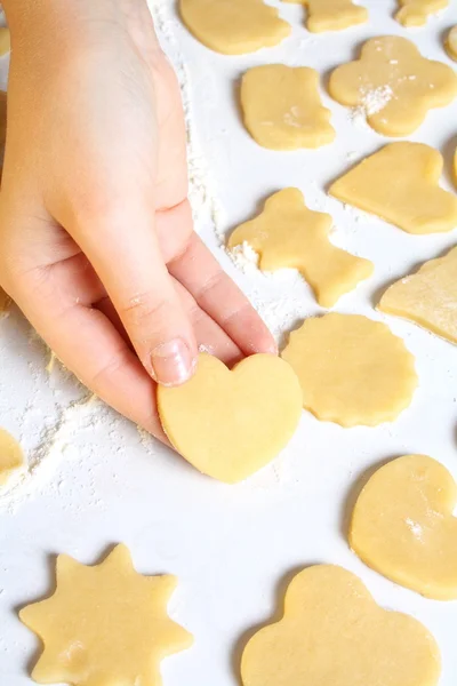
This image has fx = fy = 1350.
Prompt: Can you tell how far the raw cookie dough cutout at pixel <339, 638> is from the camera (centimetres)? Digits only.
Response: 44

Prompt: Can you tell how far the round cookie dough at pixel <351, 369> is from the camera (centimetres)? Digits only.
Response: 51

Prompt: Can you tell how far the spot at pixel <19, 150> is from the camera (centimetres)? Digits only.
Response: 49

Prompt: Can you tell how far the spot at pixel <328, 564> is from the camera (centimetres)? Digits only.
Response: 46

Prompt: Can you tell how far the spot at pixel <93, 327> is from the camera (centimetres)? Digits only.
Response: 50

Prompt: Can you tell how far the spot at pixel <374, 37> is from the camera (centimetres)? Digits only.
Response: 64

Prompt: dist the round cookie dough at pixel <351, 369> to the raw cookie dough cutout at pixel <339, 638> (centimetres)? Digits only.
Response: 11

